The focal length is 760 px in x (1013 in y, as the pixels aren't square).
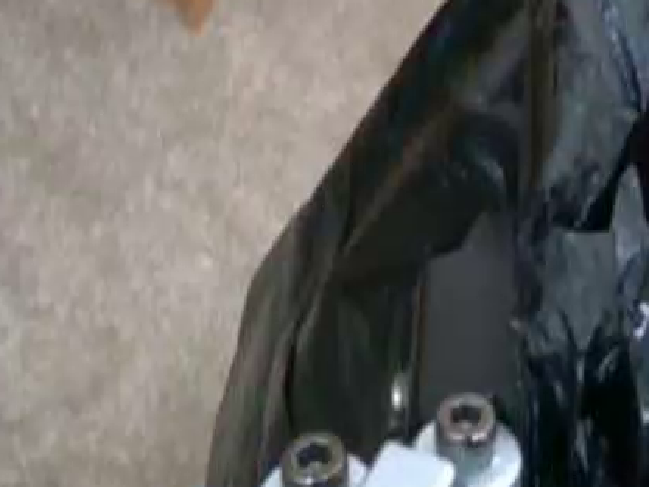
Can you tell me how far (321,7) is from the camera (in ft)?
2.492

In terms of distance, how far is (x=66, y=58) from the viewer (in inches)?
23.50

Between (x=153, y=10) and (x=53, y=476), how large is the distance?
0.320 m

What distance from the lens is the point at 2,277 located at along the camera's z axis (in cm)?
49.2

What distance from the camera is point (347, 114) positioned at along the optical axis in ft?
2.277

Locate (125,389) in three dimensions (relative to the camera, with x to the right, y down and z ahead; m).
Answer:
(-0.114, 0.065, 0.485)

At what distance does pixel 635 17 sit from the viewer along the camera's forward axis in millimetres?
121

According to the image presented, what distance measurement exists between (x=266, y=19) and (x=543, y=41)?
62.0 cm

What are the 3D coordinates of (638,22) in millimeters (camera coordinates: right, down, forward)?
(53, -28, 121)

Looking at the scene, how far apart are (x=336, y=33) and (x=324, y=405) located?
65.4 centimetres

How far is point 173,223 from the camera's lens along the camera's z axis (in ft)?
1.835

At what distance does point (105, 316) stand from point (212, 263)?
81 millimetres

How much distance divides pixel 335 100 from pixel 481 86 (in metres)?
0.581

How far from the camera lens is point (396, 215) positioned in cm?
12.2

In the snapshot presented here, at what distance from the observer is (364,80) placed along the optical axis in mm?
730

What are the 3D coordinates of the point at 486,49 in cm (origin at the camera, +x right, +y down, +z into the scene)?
(2.7, -2.5, 12.5)

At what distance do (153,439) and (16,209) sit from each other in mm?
143

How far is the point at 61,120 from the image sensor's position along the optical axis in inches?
22.33
